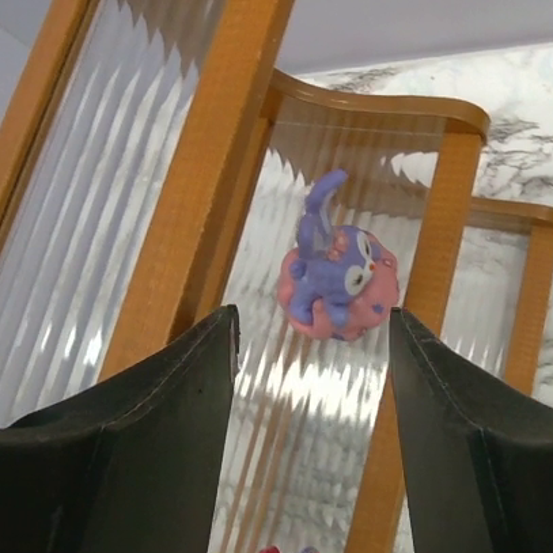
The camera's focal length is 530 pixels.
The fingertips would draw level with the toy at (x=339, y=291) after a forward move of 2.2 inches.
